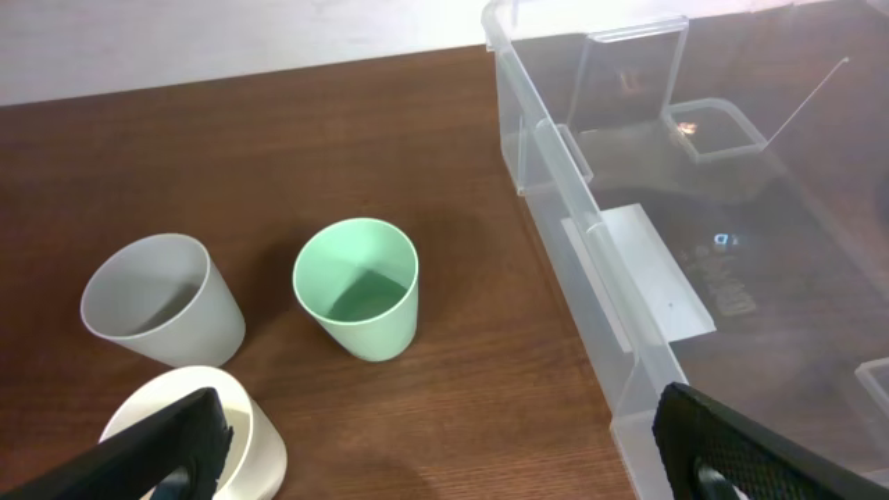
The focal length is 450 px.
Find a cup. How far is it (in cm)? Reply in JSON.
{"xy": [159, 306], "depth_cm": 32.6}
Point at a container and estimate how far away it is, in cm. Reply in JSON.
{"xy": [696, 110], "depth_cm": 46.1}
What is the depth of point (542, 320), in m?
0.34
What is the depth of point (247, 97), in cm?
52.6
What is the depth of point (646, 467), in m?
0.25
